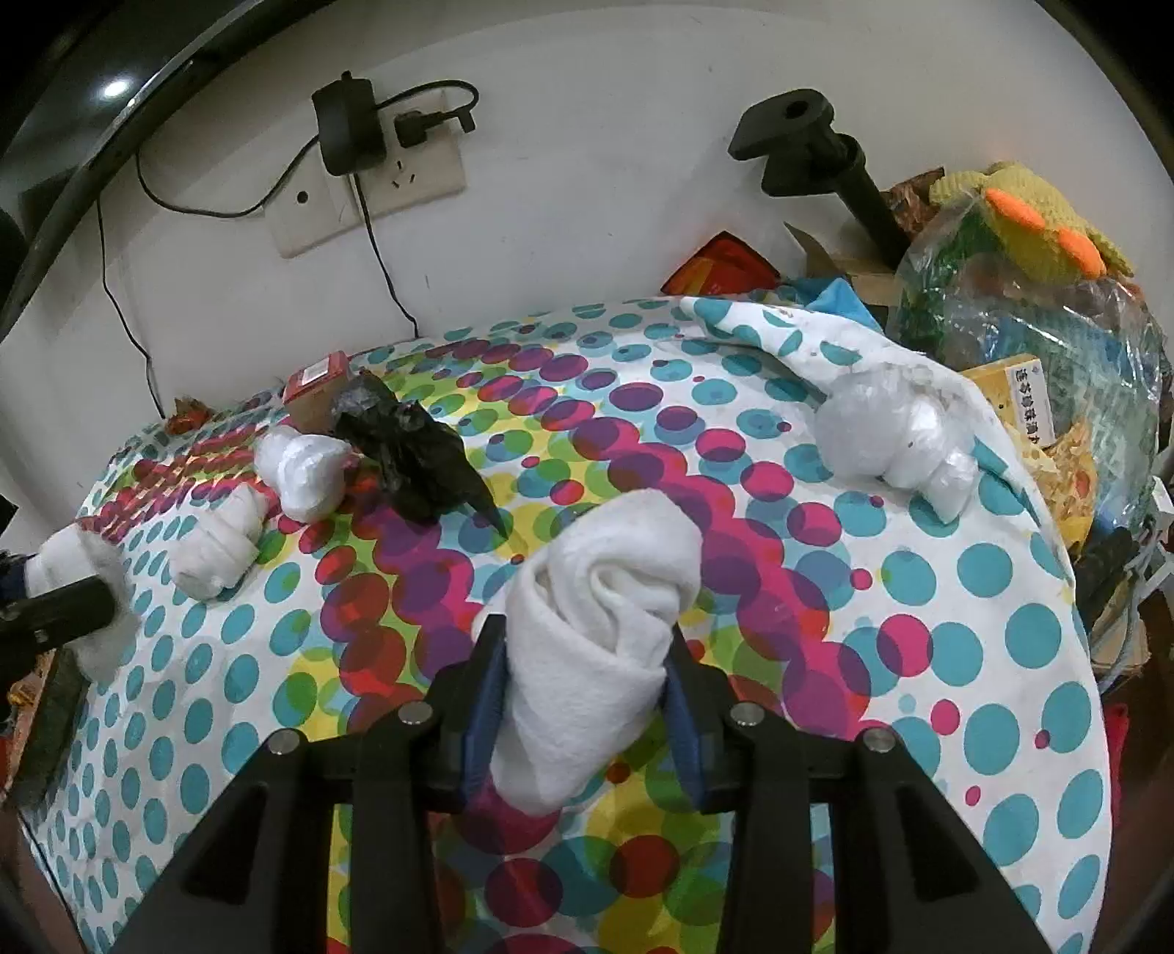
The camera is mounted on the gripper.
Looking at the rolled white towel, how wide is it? Approximately 3.7cm.
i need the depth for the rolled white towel 9.2cm from the camera.
